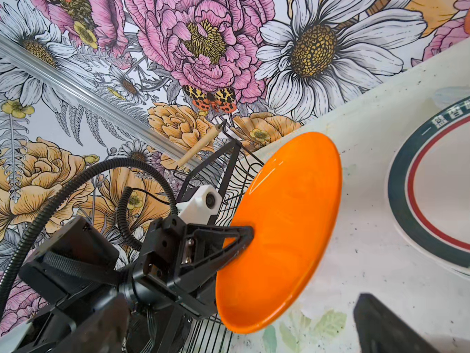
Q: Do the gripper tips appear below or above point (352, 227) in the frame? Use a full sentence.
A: The gripper tips appear below point (352, 227) in the frame.
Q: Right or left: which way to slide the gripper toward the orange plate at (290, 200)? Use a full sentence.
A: With the gripper as reference, the orange plate sits to the right.
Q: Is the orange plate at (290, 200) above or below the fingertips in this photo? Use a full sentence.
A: The orange plate at (290, 200) appears above the fingertips in the photo.
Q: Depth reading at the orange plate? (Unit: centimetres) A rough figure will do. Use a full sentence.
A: The distance between the camera and the orange plate comes out to 17 centimeters.
